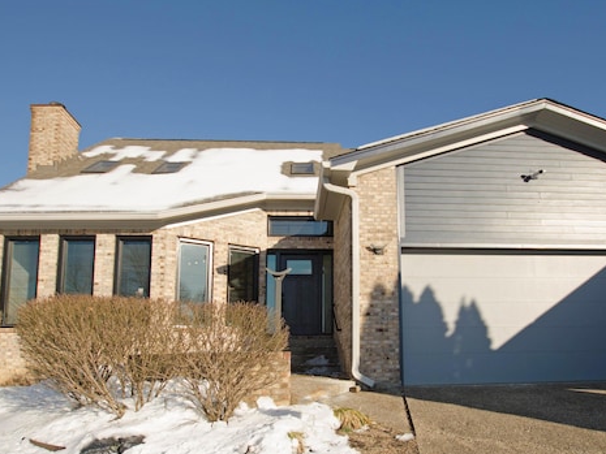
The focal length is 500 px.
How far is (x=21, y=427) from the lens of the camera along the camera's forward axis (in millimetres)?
6386

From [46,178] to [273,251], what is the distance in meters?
5.70

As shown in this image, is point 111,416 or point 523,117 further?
point 523,117

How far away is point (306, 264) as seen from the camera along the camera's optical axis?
39.8 feet

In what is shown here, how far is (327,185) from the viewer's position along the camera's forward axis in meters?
8.69

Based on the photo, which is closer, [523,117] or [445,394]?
[445,394]

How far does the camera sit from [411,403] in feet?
22.6

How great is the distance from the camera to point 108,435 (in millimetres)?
5332

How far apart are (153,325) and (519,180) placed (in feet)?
22.2

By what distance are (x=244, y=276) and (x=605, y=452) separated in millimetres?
8200

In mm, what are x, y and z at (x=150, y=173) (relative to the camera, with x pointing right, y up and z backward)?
(-3837, 1349, -13034)

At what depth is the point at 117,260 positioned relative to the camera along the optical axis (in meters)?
10.4

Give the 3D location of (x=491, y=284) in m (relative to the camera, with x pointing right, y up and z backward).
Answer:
(3.38, -1.03, -8.78)

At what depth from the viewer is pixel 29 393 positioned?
8.24 metres

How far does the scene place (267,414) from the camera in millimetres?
5844

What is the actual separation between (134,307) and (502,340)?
241 inches

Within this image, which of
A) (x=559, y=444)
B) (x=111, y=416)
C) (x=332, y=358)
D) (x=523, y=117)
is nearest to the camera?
(x=559, y=444)

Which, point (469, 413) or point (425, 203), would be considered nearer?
point (469, 413)

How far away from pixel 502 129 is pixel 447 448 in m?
6.29

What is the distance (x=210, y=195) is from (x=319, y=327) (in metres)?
3.95

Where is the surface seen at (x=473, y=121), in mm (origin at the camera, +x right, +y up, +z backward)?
(3008, 1859, -8673)

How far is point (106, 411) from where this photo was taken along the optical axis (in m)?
6.13

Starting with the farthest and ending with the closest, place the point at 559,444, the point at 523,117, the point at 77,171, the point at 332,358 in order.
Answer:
1. the point at 77,171
2. the point at 332,358
3. the point at 523,117
4. the point at 559,444
